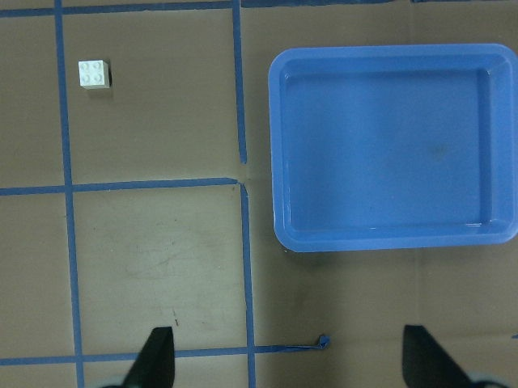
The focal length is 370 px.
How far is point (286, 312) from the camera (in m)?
0.529
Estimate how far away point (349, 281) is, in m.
0.529
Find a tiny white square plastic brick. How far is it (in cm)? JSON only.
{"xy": [94, 77], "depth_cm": 49.6}
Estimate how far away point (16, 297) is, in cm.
52.2
